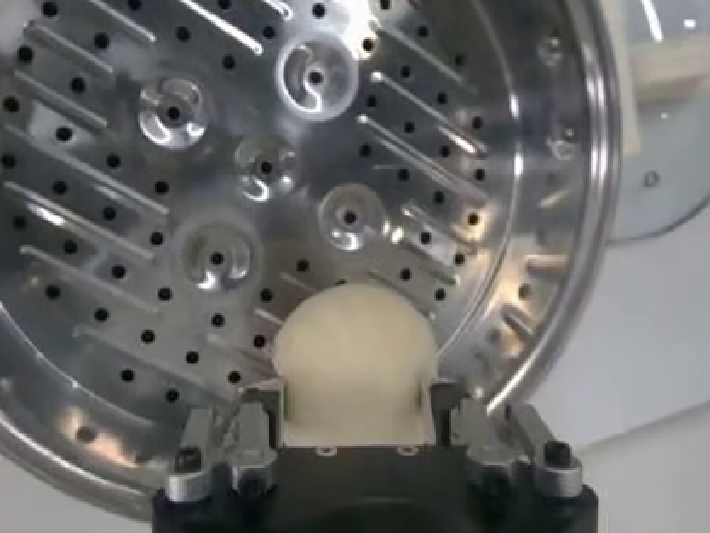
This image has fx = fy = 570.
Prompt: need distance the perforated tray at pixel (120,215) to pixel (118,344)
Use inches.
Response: 2.5 inches.

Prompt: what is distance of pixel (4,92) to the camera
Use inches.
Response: 9.7 inches.

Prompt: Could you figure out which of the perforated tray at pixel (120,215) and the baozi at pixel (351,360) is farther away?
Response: The perforated tray.

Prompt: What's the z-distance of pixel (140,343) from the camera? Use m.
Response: 0.279 meters.

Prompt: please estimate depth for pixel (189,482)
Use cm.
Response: 14.1 centimeters.

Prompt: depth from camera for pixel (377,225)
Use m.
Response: 0.302 meters.

